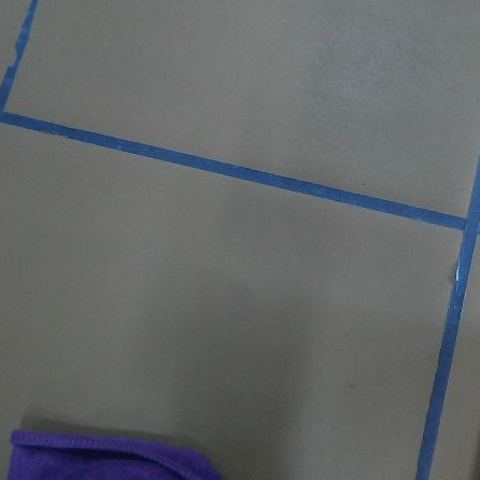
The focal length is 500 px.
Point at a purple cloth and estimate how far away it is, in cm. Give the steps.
Location: (42, 455)
Endpoints: (12, 455), (200, 455)
Apparent span = 200 − 12 = 188 px
Physical span ≈ 13.6 cm
Depth = focal length × physical span / apparent span = 500 × 13.6 / 188 = 36.2 cm
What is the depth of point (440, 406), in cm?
36.4
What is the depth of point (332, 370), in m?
0.372
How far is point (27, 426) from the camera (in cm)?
37.8
